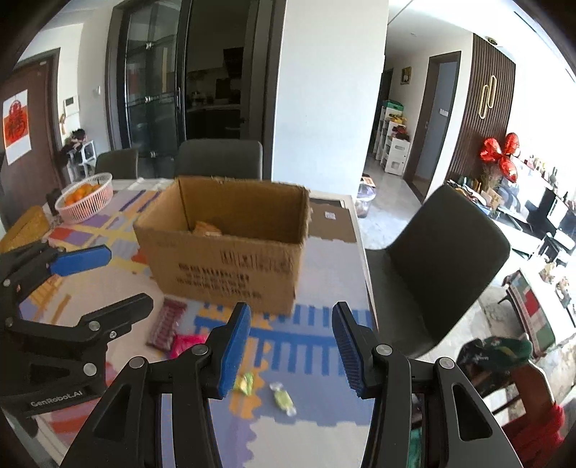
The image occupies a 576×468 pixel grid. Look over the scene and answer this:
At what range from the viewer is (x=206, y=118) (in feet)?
9.691

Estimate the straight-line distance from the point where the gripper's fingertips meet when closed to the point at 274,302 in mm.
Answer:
186

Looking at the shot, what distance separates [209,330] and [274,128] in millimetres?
1289

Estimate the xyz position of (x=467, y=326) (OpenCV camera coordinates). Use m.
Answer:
(1.261, 0.561, 1.144)

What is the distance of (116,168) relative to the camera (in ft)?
2.422

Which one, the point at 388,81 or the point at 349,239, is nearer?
the point at 349,239

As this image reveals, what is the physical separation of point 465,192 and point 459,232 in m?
1.781

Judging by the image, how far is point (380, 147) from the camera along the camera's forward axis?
3.476 metres

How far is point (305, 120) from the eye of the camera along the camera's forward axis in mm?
1200

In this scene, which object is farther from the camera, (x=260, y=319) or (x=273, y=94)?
(x=273, y=94)

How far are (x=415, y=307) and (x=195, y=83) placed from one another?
4311mm

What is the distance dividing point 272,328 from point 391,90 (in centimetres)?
497.7

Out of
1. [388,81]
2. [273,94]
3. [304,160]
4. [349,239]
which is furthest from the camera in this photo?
[388,81]

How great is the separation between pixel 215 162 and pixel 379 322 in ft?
2.637

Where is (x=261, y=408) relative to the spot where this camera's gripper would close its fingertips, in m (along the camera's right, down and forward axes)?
(-0.039, 0.166, 0.096)

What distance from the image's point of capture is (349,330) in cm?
9.2

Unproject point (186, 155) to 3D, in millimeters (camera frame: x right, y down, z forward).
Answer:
(-424, -374, 772)

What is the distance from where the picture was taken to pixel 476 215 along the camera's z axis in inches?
18.79

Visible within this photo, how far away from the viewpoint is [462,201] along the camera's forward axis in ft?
1.744

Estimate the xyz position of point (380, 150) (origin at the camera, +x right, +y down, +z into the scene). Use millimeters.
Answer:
(1601, -1752, 3497)

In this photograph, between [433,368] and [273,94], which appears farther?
[273,94]

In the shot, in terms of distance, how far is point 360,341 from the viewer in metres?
0.083

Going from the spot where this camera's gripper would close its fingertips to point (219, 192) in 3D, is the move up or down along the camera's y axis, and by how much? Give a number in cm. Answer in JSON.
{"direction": "up", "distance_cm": 13.3}

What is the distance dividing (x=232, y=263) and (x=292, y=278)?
75mm

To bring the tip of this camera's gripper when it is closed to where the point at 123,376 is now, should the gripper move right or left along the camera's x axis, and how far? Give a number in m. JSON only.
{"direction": "left", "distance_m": 0.062}

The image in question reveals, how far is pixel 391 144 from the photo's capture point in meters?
2.958

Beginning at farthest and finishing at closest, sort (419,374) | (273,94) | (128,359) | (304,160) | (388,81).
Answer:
(388,81) > (304,160) > (273,94) > (128,359) > (419,374)
